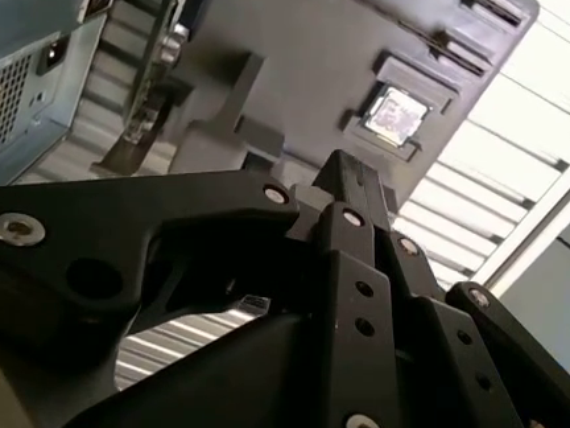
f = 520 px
Give me the direct distance from pixel (9, 382) to pixel (98, 118). In inches, please. No need to be exact.
distance from pixel (9, 382) to pixel (98, 118) is roughly 14 inches
What's the camera depth reading for pixel (129, 287)? In inches, please. No need to be exact.
Along the camera's viewing axis, pixel (129, 287) is 3 inches out.
Can you tell how far pixel (418, 206) is from the camera? In inches, please. No need to be exact.
Seen from the camera, pixel (418, 206) lies at a depth of 16 inches.
Distance of pixel (491, 400) relative to pixel (214, 107)? In inches, please. No need to be exact.
A string stretched from pixel (214, 107) to pixel (491, 400) would measure 13 inches.
Estimate how far from the lens pixel (214, 107) is. In inches, please. No need to be exact.
In this image, the depth of pixel (214, 107) is roughly 15 inches.
How far back from the lens is pixel (98, 118)? In inches, please. No need to be exact.
Pixel (98, 118) is at a depth of 15 inches.
distance camera pixel (491, 400)
In inches, please. No need to be exact.
Pixel (491, 400) appears at a camera distance of 3 inches.
What's the range from the camera to pixel (546, 268)? In inches, please. No need to be exact.
Seen from the camera, pixel (546, 268) lies at a depth of 55 inches.
